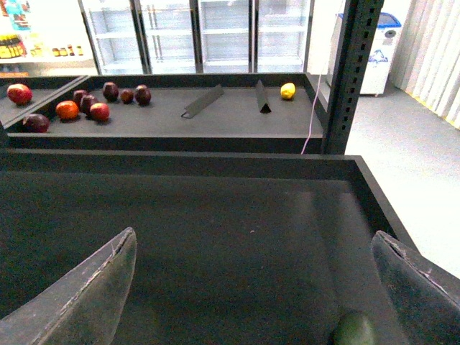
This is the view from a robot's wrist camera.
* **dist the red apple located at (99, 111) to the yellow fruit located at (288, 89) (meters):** 0.8
